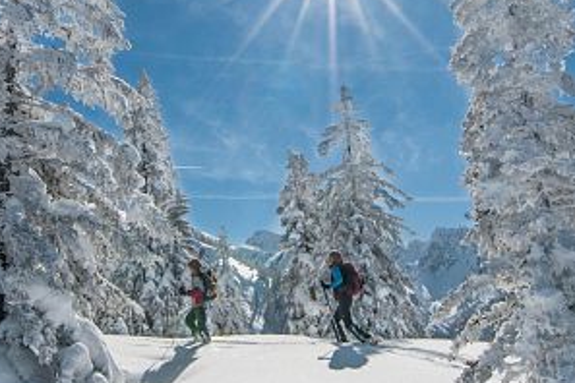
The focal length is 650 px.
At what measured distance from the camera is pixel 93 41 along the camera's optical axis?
477 inches

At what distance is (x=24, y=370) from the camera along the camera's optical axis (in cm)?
1011

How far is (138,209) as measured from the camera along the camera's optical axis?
39.8ft

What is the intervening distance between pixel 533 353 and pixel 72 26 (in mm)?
9491

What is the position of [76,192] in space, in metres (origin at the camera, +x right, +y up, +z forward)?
(-3.86, 0.00, 11.86)

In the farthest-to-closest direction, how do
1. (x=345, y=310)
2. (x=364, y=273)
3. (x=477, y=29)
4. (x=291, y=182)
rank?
1. (x=291, y=182)
2. (x=364, y=273)
3. (x=345, y=310)
4. (x=477, y=29)

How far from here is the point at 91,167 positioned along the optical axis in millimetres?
11016

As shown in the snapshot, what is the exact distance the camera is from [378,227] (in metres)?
32.1

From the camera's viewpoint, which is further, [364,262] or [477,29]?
[364,262]

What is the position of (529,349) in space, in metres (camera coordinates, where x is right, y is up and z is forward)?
(3.41, -2.19, 9.47)

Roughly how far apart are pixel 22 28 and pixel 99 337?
5.48m

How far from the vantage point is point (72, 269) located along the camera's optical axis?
37.6 ft

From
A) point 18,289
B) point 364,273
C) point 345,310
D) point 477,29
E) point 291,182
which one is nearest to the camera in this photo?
point 18,289

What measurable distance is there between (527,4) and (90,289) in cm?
931

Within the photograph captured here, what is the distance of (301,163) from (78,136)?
1023 inches

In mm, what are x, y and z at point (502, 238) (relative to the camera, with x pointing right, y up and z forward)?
(3489, -743, 10699)

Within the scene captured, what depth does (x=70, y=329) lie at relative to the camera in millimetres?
10480

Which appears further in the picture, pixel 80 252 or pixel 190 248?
pixel 190 248

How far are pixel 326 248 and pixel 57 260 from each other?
22764 millimetres

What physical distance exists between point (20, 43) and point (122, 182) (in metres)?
3.10

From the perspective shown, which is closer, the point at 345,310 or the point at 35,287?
the point at 35,287

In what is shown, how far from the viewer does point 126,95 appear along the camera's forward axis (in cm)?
1254

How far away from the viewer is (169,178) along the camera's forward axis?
120 feet
